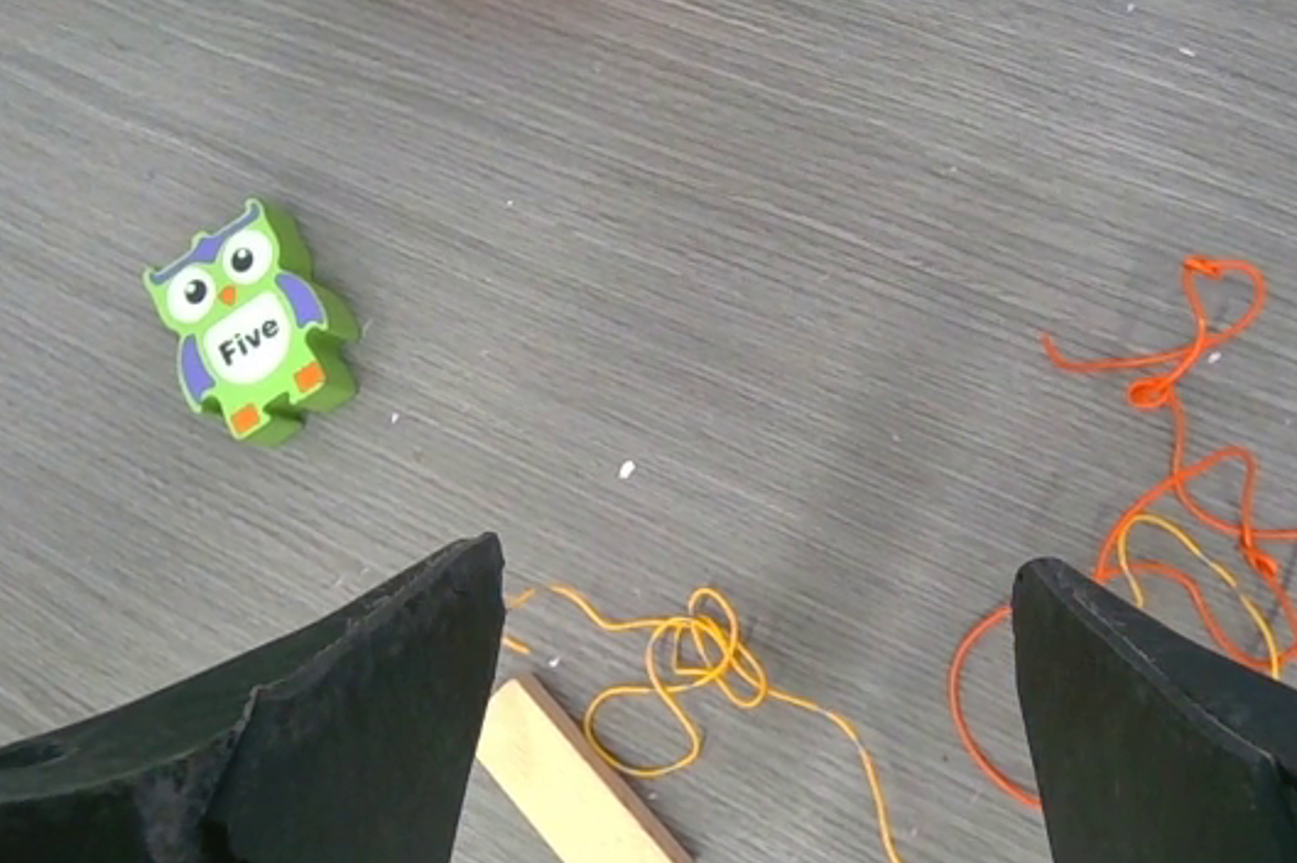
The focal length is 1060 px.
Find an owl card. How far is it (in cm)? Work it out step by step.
Position in the image: (258, 322)
Opposite edges: (179, 374), (320, 286)
Size in the image = √((320 - 179)² + (374 - 286)²) = 166 px
Real size ≈ 5.5 cm
Distance from the camera = focal length · real size / size in the image = 1060 · 5.5 / 166 = 35.1 cm
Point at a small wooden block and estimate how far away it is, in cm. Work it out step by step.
Position in the image: (619, 849)
Opposite edges: (538, 829), (611, 768)
Size in the image = √((611 - 538)² + (829 - 768)²) = 95 px
Real size ≈ 2.7 cm
Distance from the camera = focal length · real size / size in the image = 1060 · 2.7 / 95 = 30.1 cm
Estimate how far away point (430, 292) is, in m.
0.344
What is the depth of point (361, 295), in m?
0.349
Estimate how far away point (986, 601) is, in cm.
30.1
